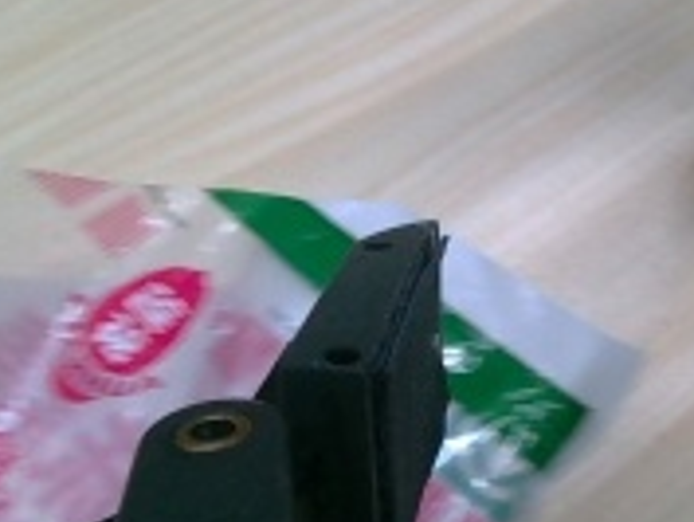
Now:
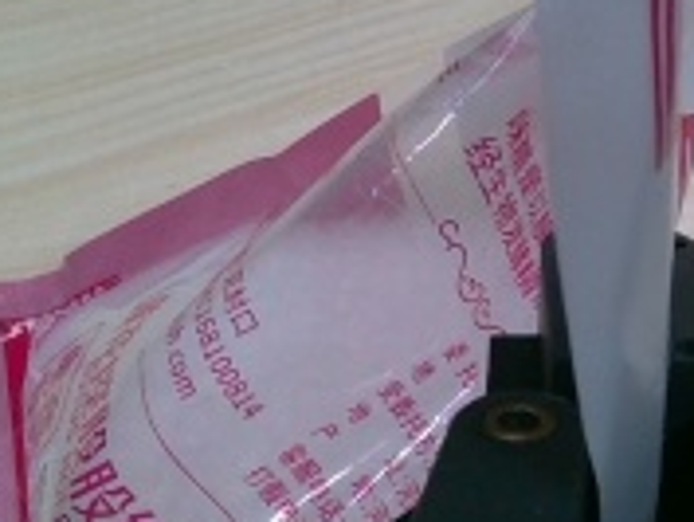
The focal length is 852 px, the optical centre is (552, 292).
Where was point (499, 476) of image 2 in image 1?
on the gripper
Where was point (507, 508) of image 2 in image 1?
on the gripper
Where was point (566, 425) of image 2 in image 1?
on the gripper
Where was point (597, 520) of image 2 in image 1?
on the gripper
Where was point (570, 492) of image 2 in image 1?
on the gripper
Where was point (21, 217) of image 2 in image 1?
out of view
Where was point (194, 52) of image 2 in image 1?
out of view
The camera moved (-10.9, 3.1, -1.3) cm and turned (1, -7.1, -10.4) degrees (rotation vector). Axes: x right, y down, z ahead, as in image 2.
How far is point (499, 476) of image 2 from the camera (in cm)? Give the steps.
Match in image 1: it moves with the camera, so can't triangulate
Estimated depth: about 6.9 cm
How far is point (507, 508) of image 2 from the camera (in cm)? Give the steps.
Match in image 1: it moves with the camera, so can't triangulate
Estimated depth: about 6.6 cm
